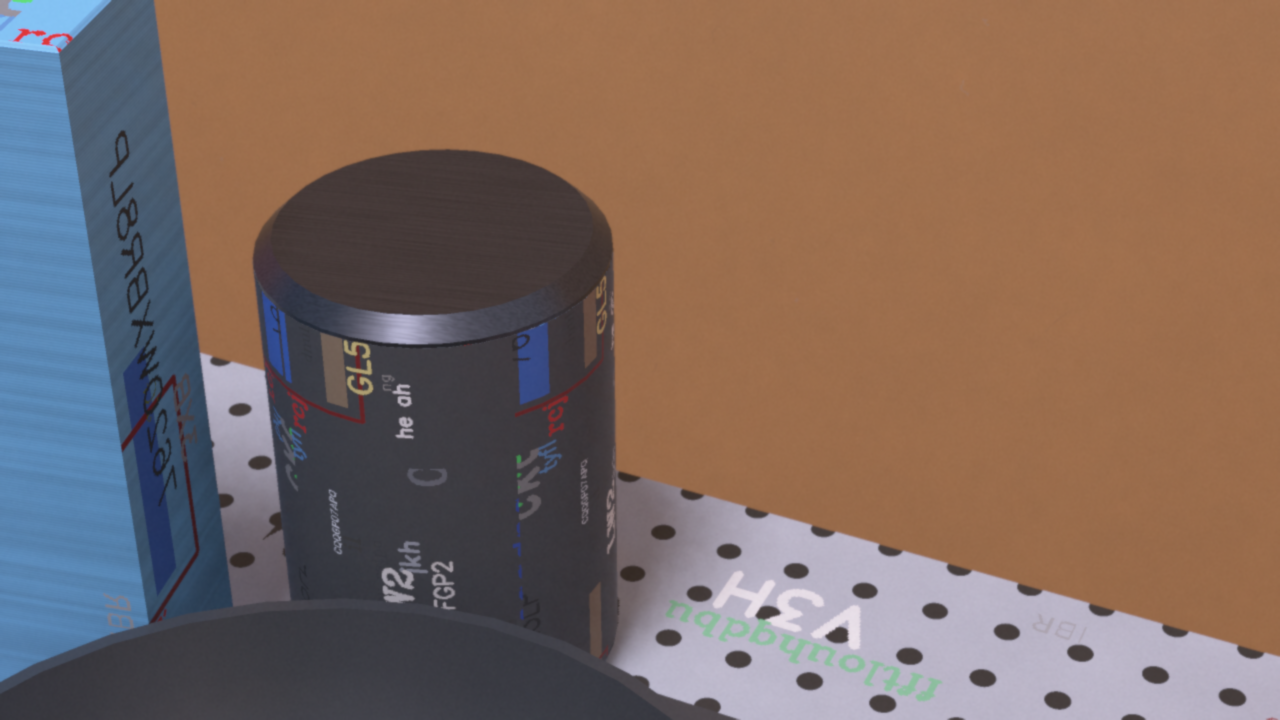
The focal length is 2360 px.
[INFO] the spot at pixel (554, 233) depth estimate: 48 cm
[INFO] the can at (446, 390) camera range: 46 cm
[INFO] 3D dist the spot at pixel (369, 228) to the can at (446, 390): 4 cm
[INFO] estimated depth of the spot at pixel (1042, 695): 53 cm
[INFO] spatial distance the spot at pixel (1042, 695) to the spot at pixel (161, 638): 20 cm
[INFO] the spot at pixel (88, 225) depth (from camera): 42 cm
